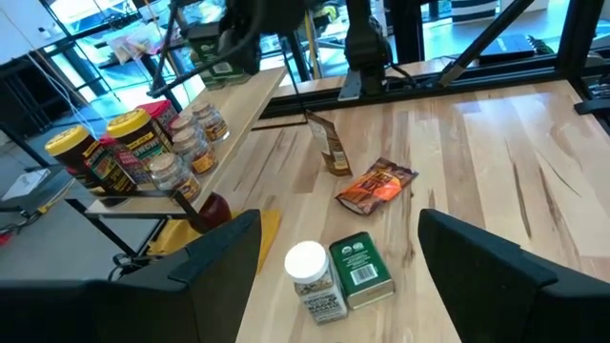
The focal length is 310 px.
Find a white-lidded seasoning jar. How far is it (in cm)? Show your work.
Location: (308, 266)
Edge pixels: (297, 292), (335, 273)
Apparent size = √((335 - 297)² + (292 - 273)²) = 42 px
Real size ≈ 4.6 cm
Distance from the camera = focal length · real size / apparent size = 310 · 4.6 / 42 = 34.0 cm
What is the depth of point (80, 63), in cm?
376.7
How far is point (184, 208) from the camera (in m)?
0.363
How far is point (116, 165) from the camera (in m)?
0.421
